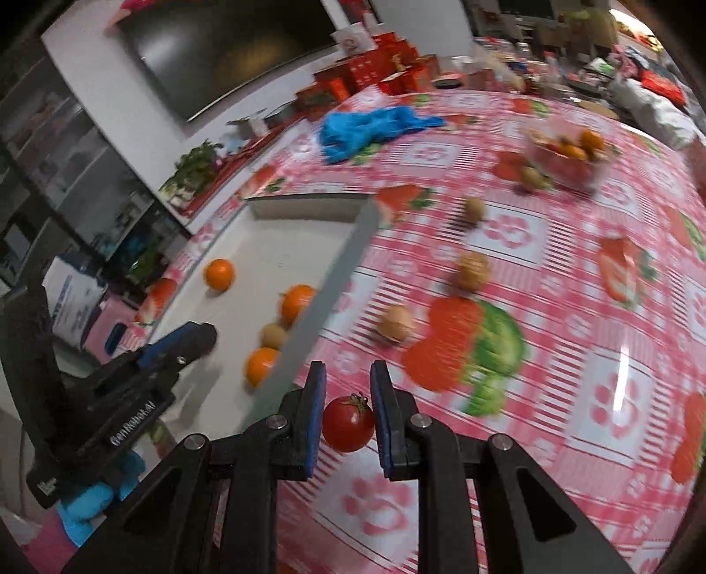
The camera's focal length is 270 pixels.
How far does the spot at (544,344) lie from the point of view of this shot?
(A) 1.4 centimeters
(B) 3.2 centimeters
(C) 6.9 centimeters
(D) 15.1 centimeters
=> (D)
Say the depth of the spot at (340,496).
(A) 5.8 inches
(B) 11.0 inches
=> (A)
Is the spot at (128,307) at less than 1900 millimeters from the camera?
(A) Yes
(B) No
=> (A)
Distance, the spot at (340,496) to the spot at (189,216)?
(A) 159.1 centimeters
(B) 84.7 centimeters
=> (A)
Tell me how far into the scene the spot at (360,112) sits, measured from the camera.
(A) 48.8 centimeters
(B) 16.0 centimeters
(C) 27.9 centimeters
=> (A)
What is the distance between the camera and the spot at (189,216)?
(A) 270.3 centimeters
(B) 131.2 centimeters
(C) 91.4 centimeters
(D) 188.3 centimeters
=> (B)
